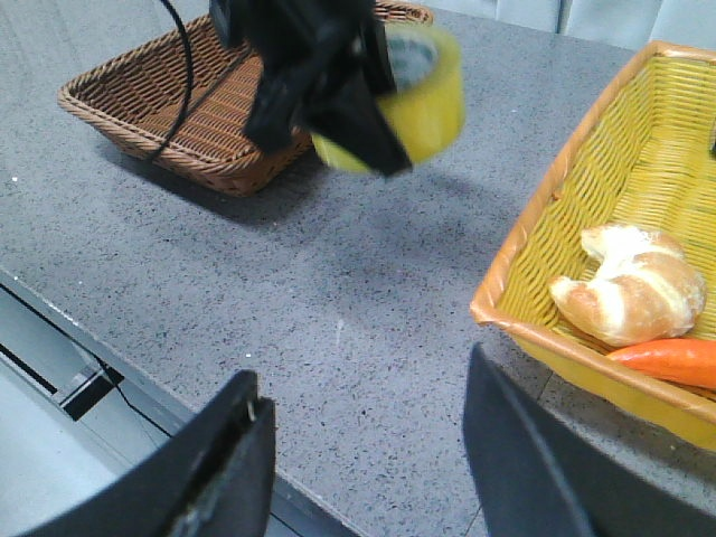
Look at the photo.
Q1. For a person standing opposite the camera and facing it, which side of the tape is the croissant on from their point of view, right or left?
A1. Left

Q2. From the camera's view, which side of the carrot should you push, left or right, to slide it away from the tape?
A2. Left

